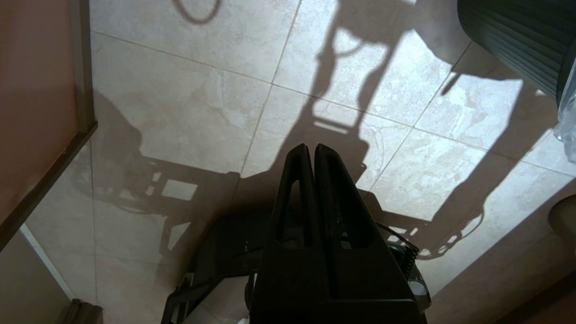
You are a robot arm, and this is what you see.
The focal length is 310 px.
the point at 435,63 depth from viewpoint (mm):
570
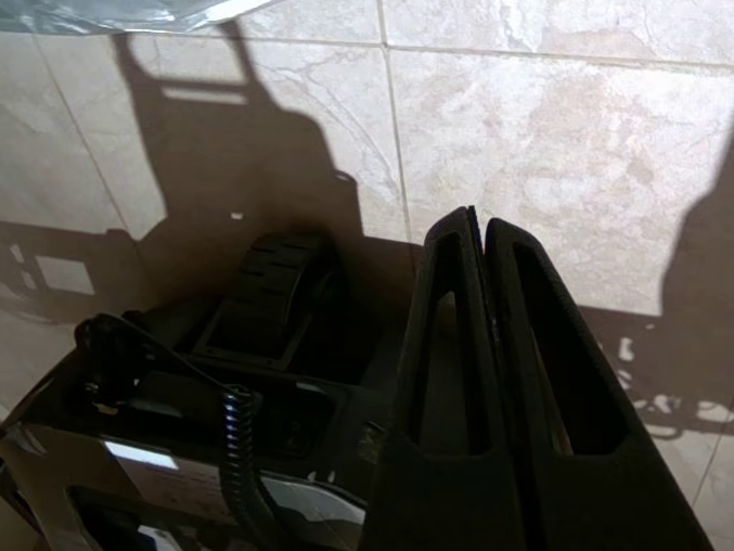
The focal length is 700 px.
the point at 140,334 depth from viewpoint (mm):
518
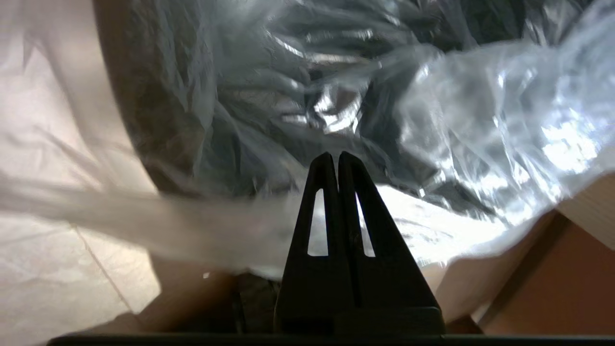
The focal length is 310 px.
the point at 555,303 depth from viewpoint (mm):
1010
